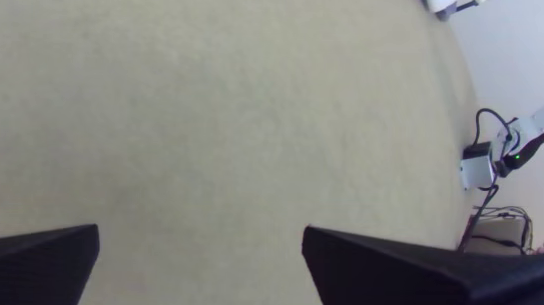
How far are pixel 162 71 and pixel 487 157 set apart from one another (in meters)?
0.556

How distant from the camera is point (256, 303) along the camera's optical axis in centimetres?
22.6

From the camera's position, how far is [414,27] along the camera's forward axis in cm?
50.7

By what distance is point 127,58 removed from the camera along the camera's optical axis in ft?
0.621

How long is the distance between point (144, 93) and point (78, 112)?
0.140ft

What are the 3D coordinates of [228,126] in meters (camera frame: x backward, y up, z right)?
(-0.232, 0.018, -0.029)

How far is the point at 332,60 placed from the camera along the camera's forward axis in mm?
326

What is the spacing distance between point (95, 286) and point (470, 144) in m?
0.656

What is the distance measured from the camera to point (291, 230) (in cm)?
25.6

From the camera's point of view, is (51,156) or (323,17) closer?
(51,156)

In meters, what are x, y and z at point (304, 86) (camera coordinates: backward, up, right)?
(-0.290, 0.056, 0.028)

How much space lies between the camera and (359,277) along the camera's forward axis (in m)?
0.081

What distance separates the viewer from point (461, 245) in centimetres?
51.3

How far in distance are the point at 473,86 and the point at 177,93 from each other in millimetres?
771

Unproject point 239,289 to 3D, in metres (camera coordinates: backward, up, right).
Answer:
(-0.219, -0.092, -0.019)

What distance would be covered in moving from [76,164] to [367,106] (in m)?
0.286

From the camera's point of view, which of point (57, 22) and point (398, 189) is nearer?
point (57, 22)

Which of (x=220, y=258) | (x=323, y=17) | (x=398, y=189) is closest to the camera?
(x=220, y=258)

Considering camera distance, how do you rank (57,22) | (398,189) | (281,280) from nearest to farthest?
(57,22), (281,280), (398,189)

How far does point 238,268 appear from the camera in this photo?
0.220m

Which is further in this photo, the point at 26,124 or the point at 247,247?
the point at 247,247

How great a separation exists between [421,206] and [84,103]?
15.65 inches

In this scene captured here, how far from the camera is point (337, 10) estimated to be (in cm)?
35.3
